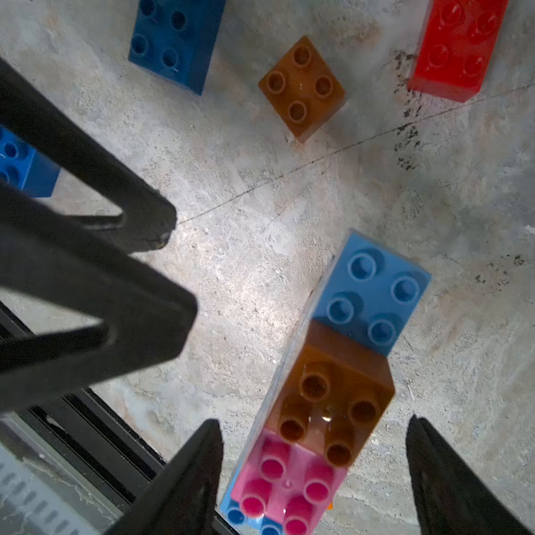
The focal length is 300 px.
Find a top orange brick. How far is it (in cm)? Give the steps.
Position in the image: (301, 88)
Edge pixels: (275, 109), (329, 70)
Apparent span = sqrt((329 - 275)^2 + (109 - 70)^2) = 67 px
Real span ≈ 3.1 cm
Distance from the camera = focal length * real span / apparent span = 300 * 3.1 / 67 = 13.9 cm
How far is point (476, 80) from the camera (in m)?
0.143
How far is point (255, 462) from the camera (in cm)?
10.3
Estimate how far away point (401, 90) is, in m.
0.162
